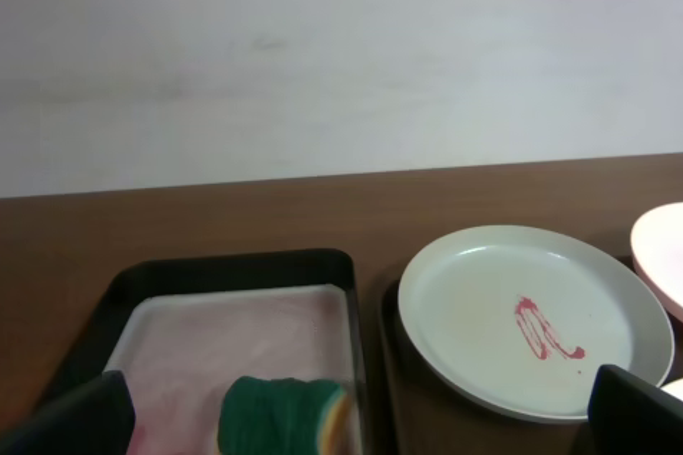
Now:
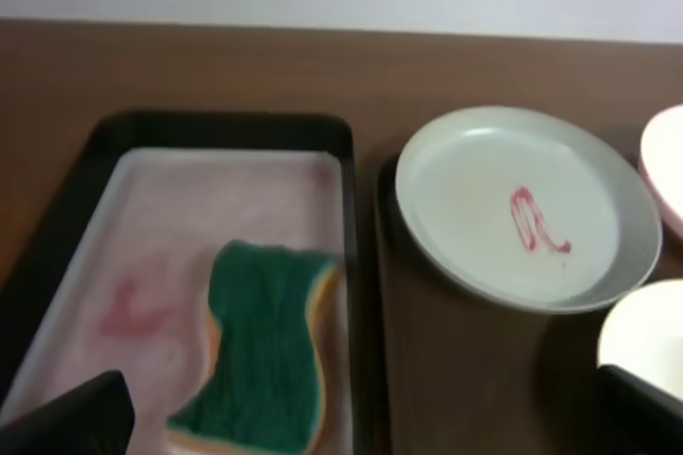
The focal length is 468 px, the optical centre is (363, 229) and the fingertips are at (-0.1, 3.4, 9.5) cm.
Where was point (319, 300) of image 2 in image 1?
[331, 431]
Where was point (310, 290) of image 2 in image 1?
[321, 421]
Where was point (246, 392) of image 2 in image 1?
out of view
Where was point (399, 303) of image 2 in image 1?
[414, 428]
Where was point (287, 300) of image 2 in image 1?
[298, 434]
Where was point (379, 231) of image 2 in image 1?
[387, 355]
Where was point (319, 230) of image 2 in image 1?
[327, 359]
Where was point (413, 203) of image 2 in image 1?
[419, 324]
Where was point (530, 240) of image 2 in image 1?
[540, 349]
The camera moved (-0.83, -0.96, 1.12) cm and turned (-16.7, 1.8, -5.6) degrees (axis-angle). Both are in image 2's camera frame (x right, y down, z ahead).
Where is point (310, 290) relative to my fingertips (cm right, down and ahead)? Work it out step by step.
Match in image 1: (321, 421)
Lens distortion: small, but the point shifts too little to triangulate reliably
Estimated depth ≈ 26.0 cm
Right of the camera = (x - centre x) × depth / focal length = (310 - 363) × 26.0 / 468 = -2.9 cm
Down from the camera = (y - centre y) × depth / focal length = (290 - 229) × 26.0 / 468 = 3.4 cm
Offset = (right, down, depth) - fingertips = (-2.9, 3.4, 26.0) - (-0.1, 3.4, 9.5) = (-2.8, 0.0, 16.5) cm
Between the fingers? no
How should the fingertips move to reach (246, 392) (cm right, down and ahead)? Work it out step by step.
Match in image 1: out of view, so can't triangulate
Estimated depth ≈ 21.8 cm
Right of the camera = (x - centre x) × depth / focal length = (246 - 363) × 21.8 / 468 = -5.5 cm
Down from the camera = (y - centre y) × depth / focal length = (392 - 229) × 21.8 / 468 = 7.6 cm
Offset = (right, down, depth) - fingertips = (-5.5, 7.6, 21.8) - (-0.1, 3.4, 9.5) = (-5.4, 4.2, 12.3) cm
Between the fingers? no
